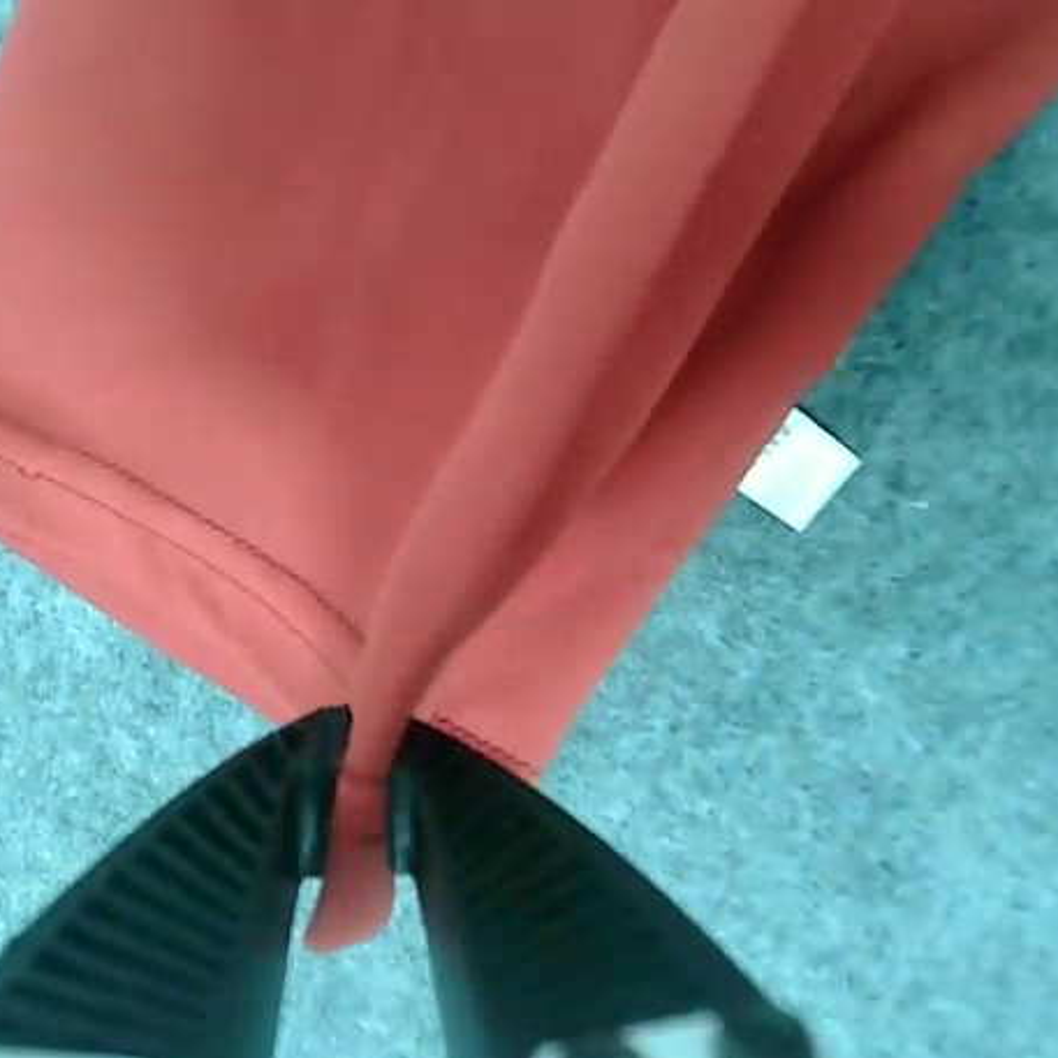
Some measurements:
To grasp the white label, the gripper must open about 1.3 centimeters.
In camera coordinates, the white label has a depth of 16.2 centimeters.
